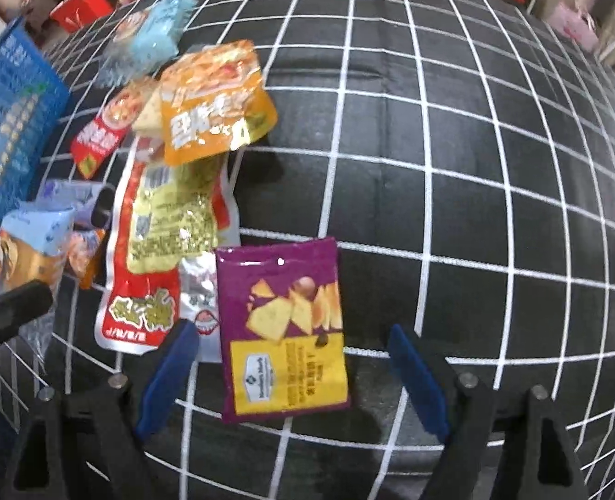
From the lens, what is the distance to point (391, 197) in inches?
5.28

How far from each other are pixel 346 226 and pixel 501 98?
0.503 feet

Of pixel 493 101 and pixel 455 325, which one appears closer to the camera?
pixel 455 325

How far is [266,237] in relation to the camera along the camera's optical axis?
13.5 cm

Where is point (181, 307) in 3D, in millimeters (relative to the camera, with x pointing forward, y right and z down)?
(120, -59, 27)

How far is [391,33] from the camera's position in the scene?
0.161 metres

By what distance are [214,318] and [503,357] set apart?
145 mm

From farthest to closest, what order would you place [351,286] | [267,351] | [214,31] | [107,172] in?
[214,31] > [107,172] > [351,286] > [267,351]

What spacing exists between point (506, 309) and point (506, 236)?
3.9 centimetres

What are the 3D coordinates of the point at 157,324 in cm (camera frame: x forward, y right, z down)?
(11.8, -7.1, 3.6)

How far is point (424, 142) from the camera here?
5.47 inches

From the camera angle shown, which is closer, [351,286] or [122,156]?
[351,286]

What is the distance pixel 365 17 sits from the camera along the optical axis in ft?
0.551

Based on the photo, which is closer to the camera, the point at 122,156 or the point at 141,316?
the point at 141,316

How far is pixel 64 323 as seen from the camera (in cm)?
13.6

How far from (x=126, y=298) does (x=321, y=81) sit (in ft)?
0.559

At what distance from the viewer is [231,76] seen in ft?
0.440

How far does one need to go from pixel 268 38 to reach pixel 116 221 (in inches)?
6.72

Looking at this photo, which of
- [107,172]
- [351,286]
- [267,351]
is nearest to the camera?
[267,351]

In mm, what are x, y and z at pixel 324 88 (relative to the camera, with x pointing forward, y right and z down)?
(152, 12, -98)

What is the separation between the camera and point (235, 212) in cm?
12.6

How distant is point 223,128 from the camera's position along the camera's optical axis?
0.124m

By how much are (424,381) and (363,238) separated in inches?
2.85
